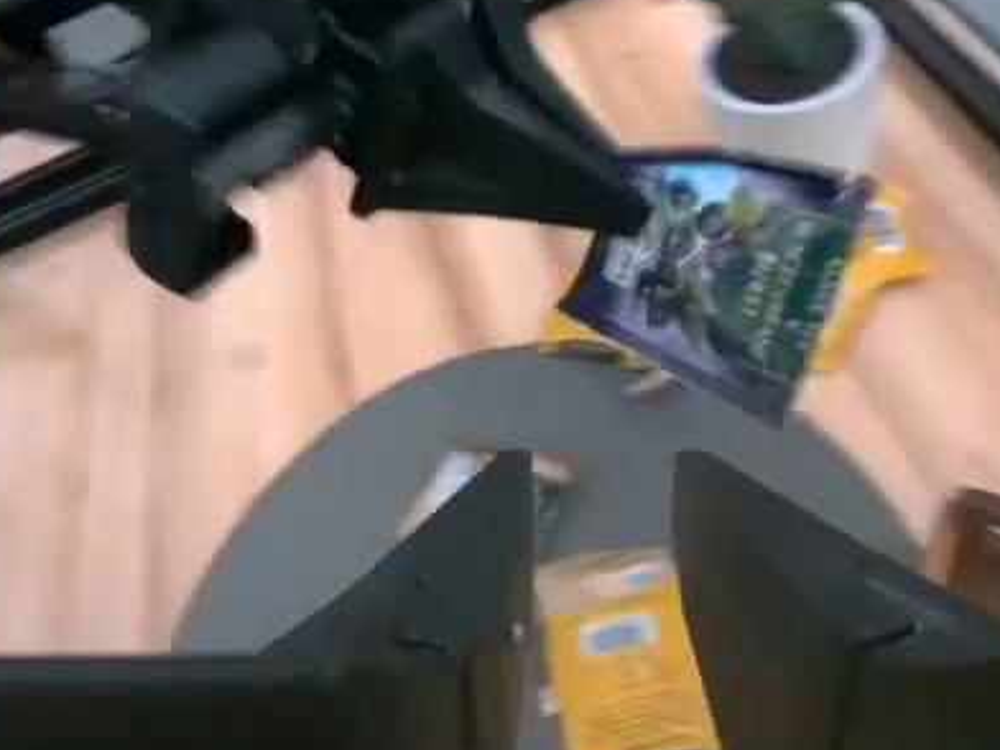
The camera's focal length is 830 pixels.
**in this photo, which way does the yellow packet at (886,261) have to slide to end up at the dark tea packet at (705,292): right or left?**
Left

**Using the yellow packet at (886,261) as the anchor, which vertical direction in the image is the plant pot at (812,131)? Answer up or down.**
Up

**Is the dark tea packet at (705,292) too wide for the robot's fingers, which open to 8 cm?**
No

